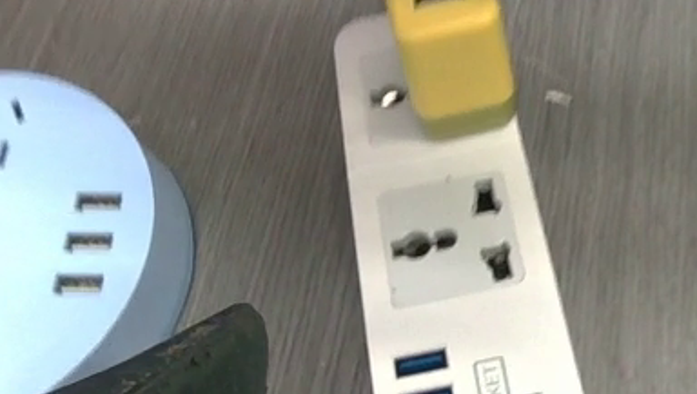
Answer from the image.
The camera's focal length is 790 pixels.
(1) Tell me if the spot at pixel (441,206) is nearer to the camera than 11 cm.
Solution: No.
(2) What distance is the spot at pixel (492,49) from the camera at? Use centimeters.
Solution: Approx. 18.4 cm.
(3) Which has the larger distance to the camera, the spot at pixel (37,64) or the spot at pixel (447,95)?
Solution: The spot at pixel (37,64).
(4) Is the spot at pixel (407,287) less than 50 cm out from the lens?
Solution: Yes.
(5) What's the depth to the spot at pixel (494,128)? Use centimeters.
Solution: Approx. 21.1 cm.
